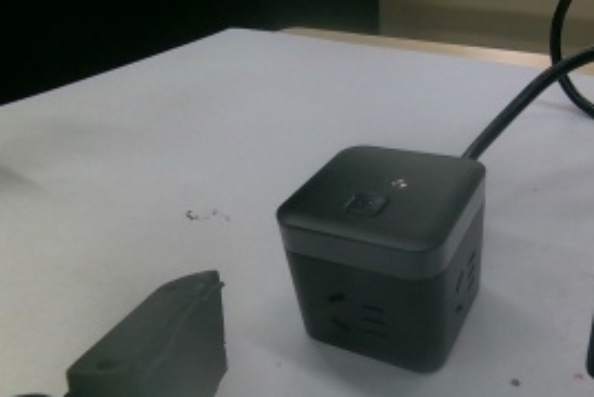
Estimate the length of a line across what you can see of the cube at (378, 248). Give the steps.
Physical size ≈ 7.8 cm
Opposite edges: (371, 355), (385, 149)
Size in the image = √((385 - 371)² + (355 - 149)²) = 206 px
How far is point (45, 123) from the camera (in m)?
0.429
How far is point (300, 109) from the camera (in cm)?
38.5
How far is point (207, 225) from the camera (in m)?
0.269
